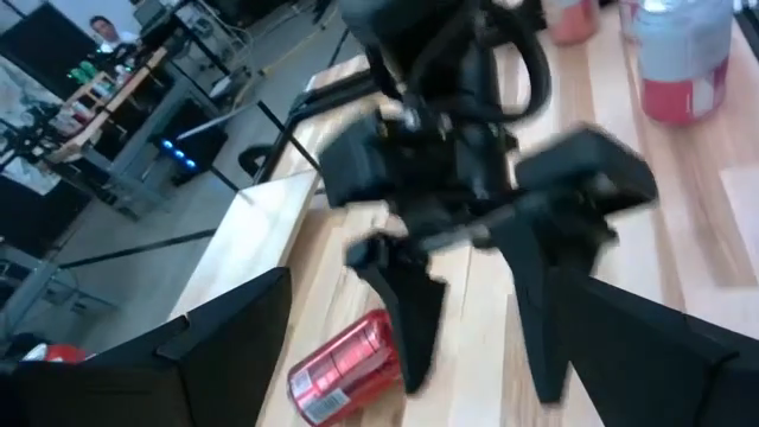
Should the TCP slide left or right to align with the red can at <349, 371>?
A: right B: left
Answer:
B
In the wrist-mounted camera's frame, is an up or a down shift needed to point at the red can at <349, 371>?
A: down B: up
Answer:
A
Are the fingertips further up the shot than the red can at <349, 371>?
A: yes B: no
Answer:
A
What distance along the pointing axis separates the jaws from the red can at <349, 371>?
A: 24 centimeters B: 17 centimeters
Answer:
B
